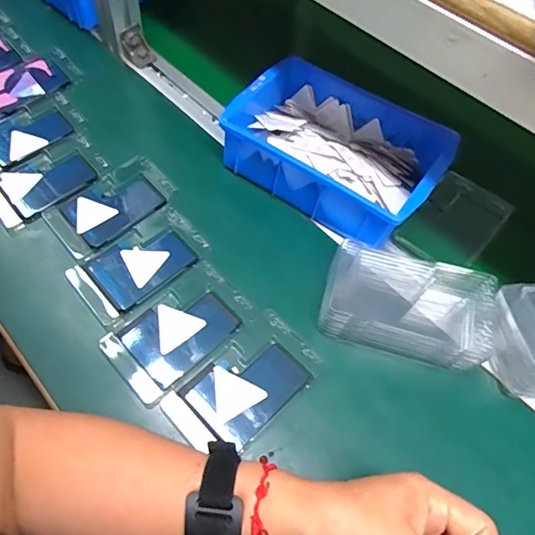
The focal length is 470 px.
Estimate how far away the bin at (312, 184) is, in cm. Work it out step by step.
Edge pixels: (227, 104), (427, 198)
Real size: about 22.4 cm
Size in the image = sqrt((427 - 227)^2 + (198 - 104)^2) = 221 px
Depth = focal length * real size / size in the image = 470 * 22.4 / 221 = 47.6 cm
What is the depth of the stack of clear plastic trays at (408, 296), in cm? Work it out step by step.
Edge pixels: (326, 282), (493, 328)
Real size: about 14.8 cm
Size in the image = sqrt((493 - 326)^2 + (328 - 282)^2) = 173 px
Depth = focal length * real size / size in the image = 470 * 14.8 / 173 = 40.2 cm
